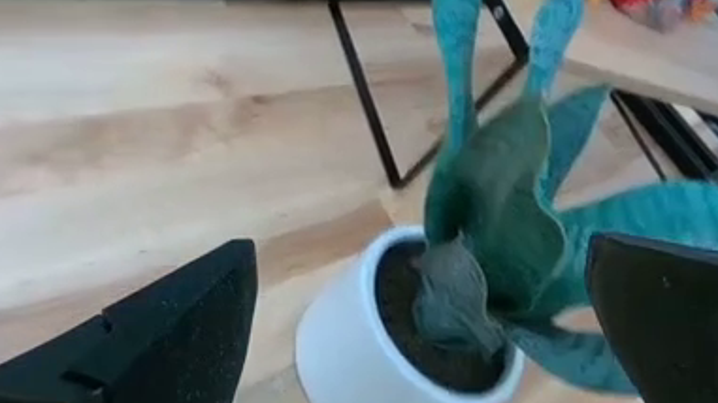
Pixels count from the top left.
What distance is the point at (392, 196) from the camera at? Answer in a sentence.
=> The depth is 42.4 cm.
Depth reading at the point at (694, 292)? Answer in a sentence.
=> That's 7.6 cm.
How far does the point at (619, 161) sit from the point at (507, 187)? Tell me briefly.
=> approx 52.1 cm
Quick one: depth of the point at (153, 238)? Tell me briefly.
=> About 31.5 cm.
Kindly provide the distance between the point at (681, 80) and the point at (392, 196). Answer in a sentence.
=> My estimate is 22.4 cm.
